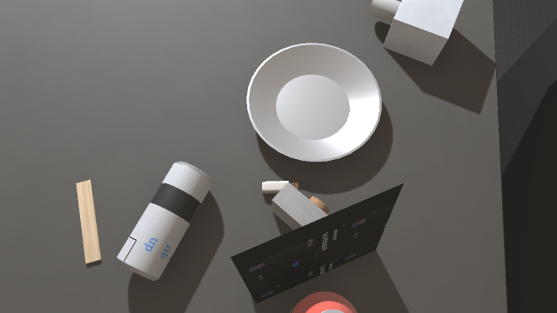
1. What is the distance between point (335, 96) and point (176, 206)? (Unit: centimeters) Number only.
26.3
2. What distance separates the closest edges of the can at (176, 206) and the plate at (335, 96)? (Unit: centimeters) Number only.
8.3
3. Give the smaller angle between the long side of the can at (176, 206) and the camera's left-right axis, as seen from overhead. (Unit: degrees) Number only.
65
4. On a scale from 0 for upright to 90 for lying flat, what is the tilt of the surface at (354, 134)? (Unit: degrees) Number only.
58
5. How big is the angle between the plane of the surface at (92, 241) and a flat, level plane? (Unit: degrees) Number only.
0
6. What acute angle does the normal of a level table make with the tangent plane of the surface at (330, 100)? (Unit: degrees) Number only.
90
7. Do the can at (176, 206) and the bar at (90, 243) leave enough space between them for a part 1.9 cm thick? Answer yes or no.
Yes
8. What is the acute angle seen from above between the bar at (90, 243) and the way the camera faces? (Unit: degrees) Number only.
17
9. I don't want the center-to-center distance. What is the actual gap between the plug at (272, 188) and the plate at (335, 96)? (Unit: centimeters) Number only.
2.9
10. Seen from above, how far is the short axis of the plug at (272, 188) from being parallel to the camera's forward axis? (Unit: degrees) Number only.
2
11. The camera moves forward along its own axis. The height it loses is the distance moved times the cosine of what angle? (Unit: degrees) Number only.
21
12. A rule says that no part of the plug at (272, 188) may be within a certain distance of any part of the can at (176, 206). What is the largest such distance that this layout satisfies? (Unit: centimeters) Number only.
6.2
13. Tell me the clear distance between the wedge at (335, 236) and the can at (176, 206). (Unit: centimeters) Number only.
8.6
